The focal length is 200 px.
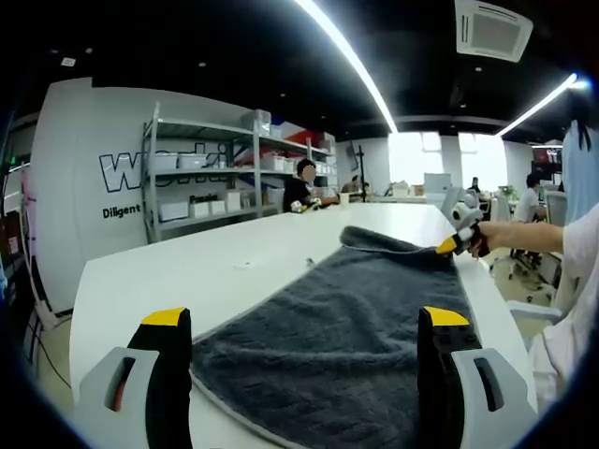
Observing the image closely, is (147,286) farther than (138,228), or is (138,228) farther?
(138,228)

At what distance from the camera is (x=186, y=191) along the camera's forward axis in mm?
2368

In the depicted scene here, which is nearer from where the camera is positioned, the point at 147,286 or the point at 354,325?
the point at 354,325

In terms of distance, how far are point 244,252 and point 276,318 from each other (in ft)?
1.23

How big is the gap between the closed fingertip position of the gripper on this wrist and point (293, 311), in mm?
170

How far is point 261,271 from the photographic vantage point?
44.5 centimetres

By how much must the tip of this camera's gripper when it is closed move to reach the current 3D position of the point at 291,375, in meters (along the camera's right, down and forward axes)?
(-0.009, 0.100, 0.031)

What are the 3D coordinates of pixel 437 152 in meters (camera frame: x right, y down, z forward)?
(4.035, -2.168, 4.656)

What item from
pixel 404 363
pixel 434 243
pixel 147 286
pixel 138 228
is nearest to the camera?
pixel 404 363

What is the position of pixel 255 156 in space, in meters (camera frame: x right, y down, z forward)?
(-0.648, -0.937, 2.589)

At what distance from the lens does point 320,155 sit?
4.95 metres

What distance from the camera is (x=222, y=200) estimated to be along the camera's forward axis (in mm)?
2540

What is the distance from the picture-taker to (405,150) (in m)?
5.25

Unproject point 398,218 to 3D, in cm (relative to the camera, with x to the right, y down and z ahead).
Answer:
(54.0, -3.4, 103.4)

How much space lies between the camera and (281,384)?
0.14 metres

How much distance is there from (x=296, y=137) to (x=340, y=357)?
4.95 m

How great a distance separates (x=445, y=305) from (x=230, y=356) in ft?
1.01

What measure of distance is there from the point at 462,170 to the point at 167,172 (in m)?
6.73

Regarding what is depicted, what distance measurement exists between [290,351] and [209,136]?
2903 millimetres

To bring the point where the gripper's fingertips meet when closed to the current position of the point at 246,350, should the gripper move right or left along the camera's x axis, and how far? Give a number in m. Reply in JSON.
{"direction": "left", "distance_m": 0.063}

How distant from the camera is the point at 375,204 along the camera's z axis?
1.88m

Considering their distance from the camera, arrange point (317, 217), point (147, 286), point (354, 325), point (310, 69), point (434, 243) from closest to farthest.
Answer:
point (354, 325), point (147, 286), point (434, 243), point (317, 217), point (310, 69)

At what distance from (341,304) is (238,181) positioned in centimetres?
314.4

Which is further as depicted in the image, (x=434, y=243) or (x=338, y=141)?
(x=338, y=141)

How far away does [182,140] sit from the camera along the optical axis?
86.44 inches

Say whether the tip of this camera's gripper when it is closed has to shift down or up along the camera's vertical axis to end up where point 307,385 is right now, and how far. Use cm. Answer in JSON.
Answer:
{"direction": "down", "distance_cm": 10.2}

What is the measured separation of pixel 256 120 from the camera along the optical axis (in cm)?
264.8
